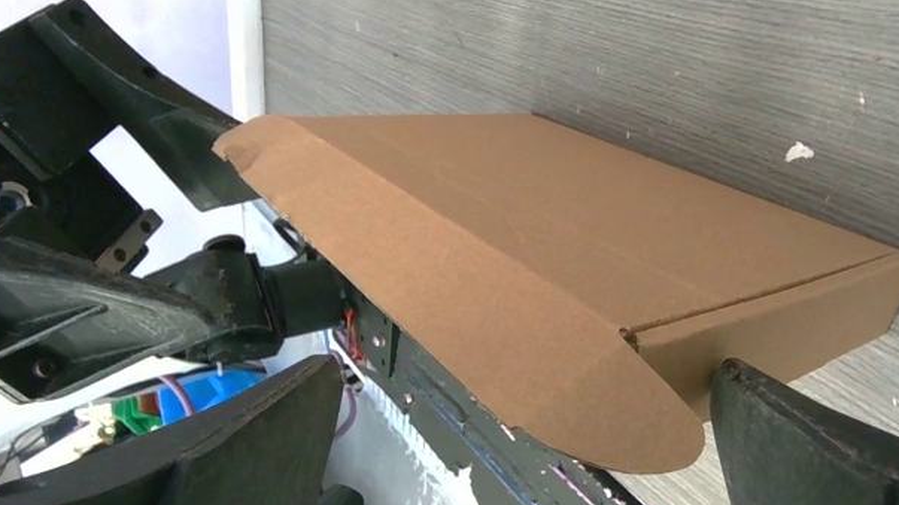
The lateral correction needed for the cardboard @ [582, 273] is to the right.
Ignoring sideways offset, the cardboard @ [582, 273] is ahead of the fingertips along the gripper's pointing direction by 18 mm.
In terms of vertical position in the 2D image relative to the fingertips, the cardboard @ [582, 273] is further up.
